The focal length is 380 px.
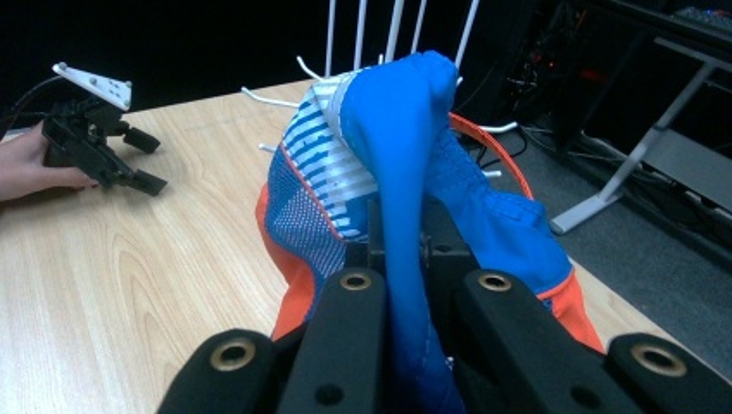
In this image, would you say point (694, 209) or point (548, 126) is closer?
point (694, 209)

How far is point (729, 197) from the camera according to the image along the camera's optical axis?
1.288 meters

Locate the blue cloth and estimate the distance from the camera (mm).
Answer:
[404,259], 83 mm

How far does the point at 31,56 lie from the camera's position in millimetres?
1188

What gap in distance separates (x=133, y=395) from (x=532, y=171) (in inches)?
68.63

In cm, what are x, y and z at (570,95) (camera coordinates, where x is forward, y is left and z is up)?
(175.4, -96.5, 52.1)

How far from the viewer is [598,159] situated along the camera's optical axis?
183.8cm

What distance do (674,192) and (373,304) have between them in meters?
2.201

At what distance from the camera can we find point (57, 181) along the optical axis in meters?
0.419

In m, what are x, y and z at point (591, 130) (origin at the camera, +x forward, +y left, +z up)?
(1.995, -1.208, 0.408)

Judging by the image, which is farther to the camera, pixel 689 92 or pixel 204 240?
pixel 689 92

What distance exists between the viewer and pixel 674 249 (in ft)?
4.829

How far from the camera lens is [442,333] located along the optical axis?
0.081 meters

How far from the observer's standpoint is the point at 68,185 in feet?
1.399

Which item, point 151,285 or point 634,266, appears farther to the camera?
point 634,266

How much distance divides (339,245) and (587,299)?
448 millimetres

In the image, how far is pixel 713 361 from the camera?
3.713 ft

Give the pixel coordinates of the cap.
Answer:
(397, 112)

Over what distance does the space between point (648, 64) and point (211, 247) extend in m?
2.036
